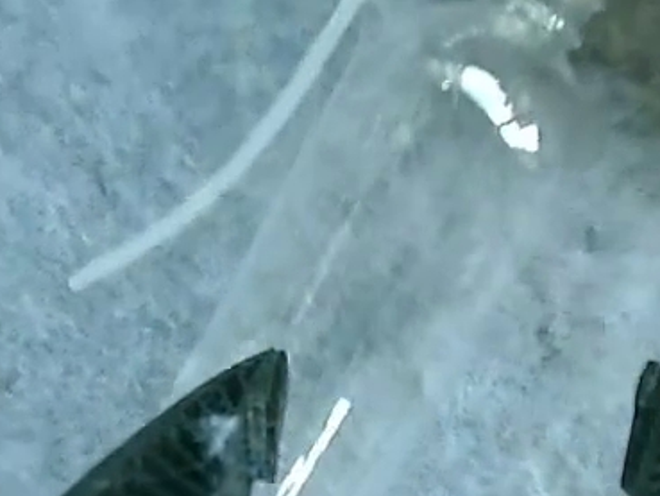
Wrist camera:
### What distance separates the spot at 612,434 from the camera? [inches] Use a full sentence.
The camera sees the spot at 612,434 at a depth of 6.3 in.

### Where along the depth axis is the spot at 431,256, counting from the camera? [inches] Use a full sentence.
The image puts the spot at 431,256 at a depth of 6.1 in.

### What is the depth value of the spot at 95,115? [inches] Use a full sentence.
The z-distance from the camera to the spot at 95,115 is 6.0 in.

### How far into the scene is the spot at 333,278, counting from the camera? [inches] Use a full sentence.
In this image, the depth of the spot at 333,278 is roughly 6.2 in.

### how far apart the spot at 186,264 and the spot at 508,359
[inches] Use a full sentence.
The real-world distance between the spot at 186,264 and the spot at 508,359 is approximately 2.6 in.

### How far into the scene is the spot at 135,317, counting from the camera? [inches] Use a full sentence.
As far as I can tell, the spot at 135,317 is 6.4 in from the camera.

